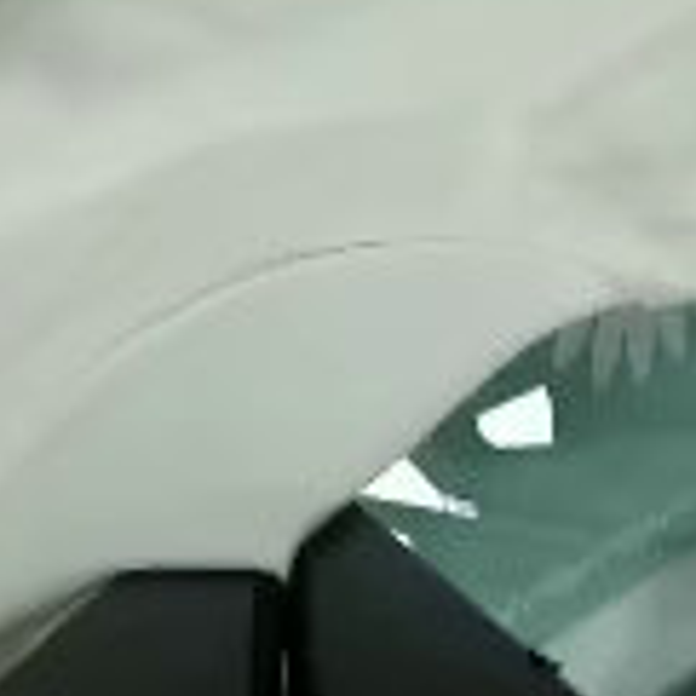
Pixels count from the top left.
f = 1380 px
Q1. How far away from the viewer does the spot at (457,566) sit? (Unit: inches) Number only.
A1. 16.9

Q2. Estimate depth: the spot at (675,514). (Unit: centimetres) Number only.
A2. 49.7

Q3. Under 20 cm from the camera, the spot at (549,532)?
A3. no

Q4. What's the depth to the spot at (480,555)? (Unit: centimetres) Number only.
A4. 43.5

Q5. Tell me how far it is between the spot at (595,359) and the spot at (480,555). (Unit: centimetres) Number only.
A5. 7.3

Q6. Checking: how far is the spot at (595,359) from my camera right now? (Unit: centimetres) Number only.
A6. 44.8

